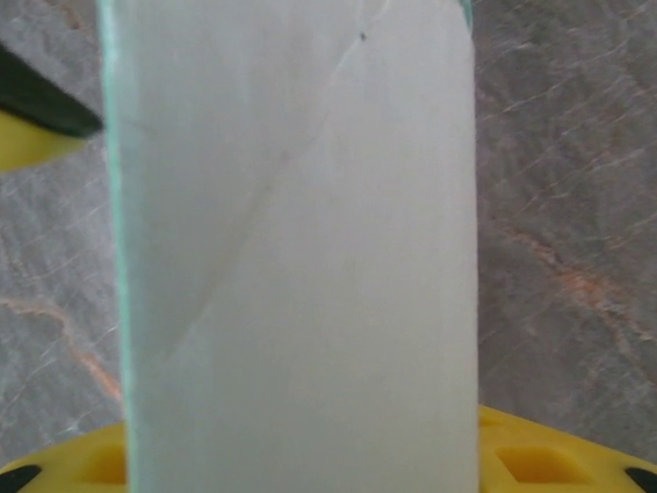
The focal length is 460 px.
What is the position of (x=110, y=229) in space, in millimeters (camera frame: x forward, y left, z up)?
(174, 84, 7)

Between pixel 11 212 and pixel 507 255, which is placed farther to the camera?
pixel 11 212

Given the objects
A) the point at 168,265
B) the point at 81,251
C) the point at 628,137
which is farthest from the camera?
the point at 81,251

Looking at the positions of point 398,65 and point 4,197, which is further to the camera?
point 4,197

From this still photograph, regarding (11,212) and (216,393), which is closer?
(216,393)

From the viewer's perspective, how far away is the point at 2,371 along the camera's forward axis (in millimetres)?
188

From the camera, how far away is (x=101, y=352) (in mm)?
180

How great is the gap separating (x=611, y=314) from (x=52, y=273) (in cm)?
20.6

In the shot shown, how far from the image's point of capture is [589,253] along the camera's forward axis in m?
0.146

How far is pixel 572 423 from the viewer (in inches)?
5.90

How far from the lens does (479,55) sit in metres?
0.148

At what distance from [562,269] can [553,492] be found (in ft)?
0.343

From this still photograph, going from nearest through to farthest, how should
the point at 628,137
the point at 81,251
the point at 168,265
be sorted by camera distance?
the point at 168,265 < the point at 628,137 < the point at 81,251

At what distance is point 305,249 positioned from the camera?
52mm

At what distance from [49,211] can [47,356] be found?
5.9 cm

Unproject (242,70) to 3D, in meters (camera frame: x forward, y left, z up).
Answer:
(0.049, 0.009, 0.019)

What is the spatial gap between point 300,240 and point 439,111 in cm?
2.4

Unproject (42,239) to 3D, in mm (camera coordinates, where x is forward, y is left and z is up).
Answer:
(181, 115, 3)

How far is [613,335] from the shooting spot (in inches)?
5.75

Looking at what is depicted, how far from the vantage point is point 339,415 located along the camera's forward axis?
0.054m

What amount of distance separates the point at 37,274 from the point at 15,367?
4.1 centimetres

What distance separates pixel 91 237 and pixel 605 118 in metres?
0.188

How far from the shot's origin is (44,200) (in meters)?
0.180
